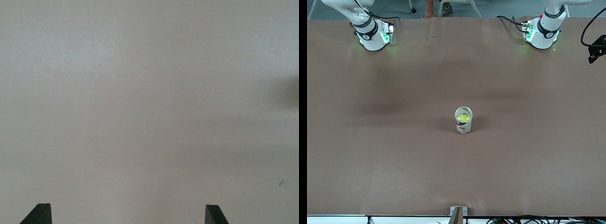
<question>What is the distance between the camera and pixel (116, 149)?</question>
<answer>65.6 cm</answer>
<question>camera to pixel (194, 45) distance pls</question>
<answer>62.1 cm</answer>
<question>How far back from the lens is pixel (46, 133)?</question>
<answer>65.7 cm</answer>
